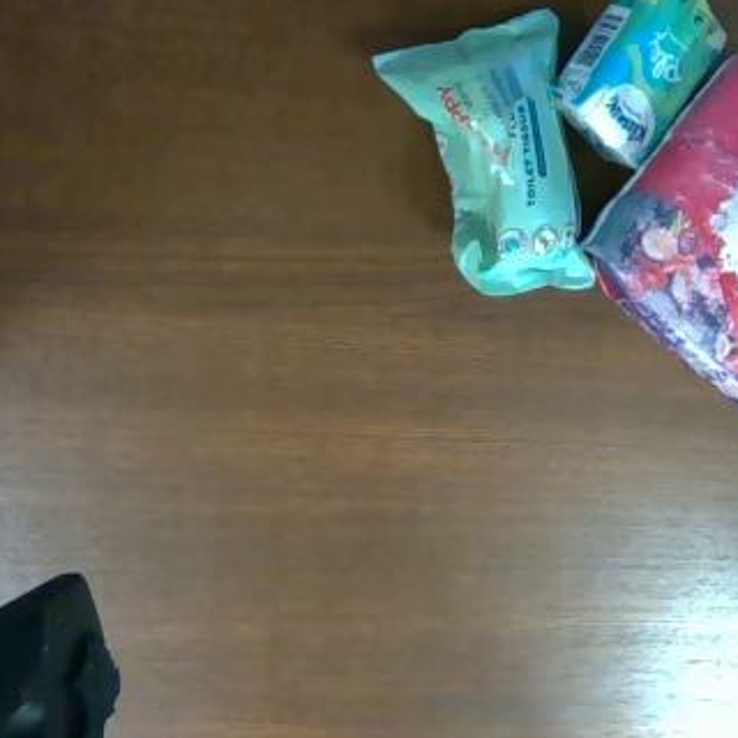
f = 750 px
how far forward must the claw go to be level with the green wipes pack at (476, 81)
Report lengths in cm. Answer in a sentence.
In the pointing direction, the distance still to close between the jaws and the green wipes pack at (476, 81) is 25.7 cm.

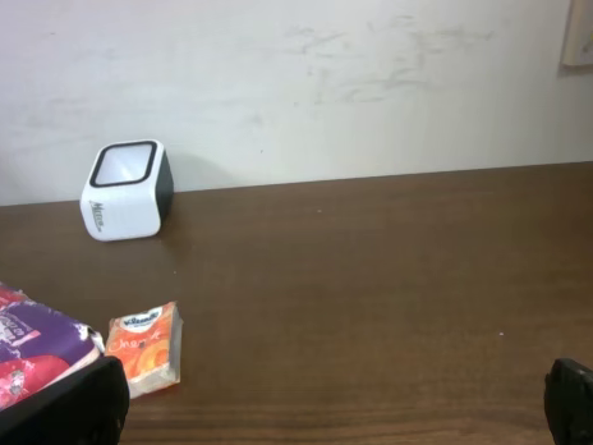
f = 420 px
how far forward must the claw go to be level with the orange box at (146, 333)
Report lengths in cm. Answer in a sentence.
In the pointing direction, the distance still to close between the jaws and the orange box at (146, 333) is 19.0 cm.

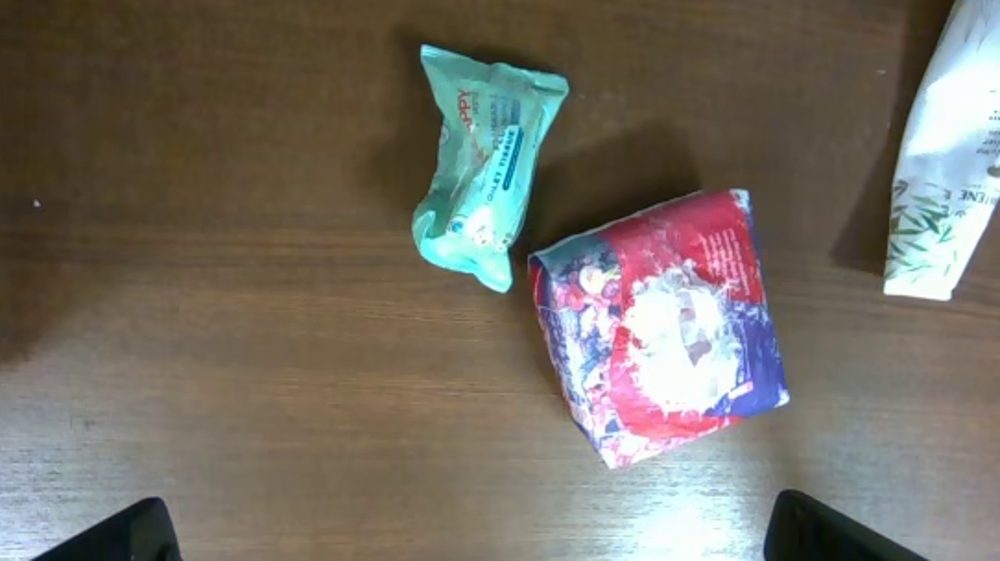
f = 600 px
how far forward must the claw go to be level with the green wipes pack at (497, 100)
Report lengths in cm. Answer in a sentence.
In the pointing direction, the distance still to close between the jaws and the green wipes pack at (497, 100) is 26.0 cm.

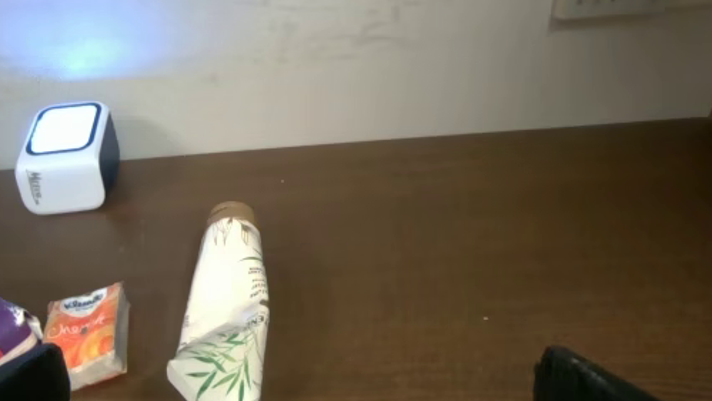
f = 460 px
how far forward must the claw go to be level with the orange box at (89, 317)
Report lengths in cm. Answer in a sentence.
In the pointing direction, the distance still to close between the jaws and the orange box at (89, 317) is 18.9 cm.

